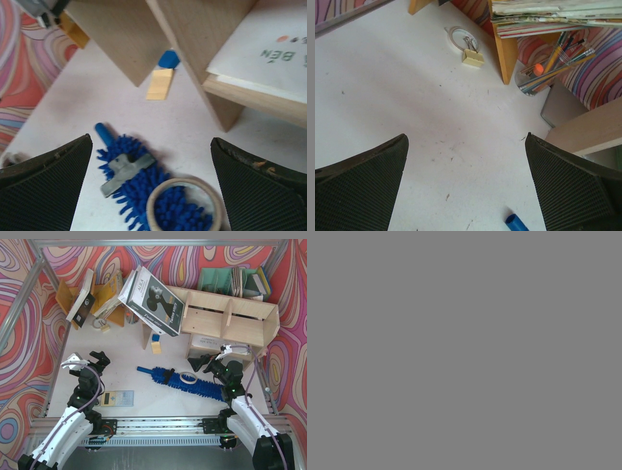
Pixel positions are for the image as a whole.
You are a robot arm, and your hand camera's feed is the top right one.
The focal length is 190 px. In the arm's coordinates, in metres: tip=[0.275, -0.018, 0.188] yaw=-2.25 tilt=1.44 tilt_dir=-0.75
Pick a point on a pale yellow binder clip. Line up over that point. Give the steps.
Pale yellow binder clip: at (472, 57)
Where the gripper would land: (409, 181)
Error right in the picture ≈ 0.097 m
Error up in the picture ≈ 0.292 m
Picture right, in the arm's axes = (cos(yaw), sin(yaw)) = (cos(-2.25), sin(-2.25)) = (-0.628, -0.778)
Picture up, in the arm's axes = (-sin(yaw), cos(yaw)) = (0.778, -0.628)
Move = error right * picture right + error up * picture up = 0.097 * (-0.628, -0.778) + 0.292 * (0.778, -0.628) = (0.166, -0.259) m
Target = tip + move = (0.275, -0.018) + (0.166, -0.259) = (0.441, -0.277) m
Distance to move = sqrt(0.166^2 + (-0.259)^2) = 0.308 m
Lined up before moving (within 0.02 m)? 0.308 >= 0.02, so no
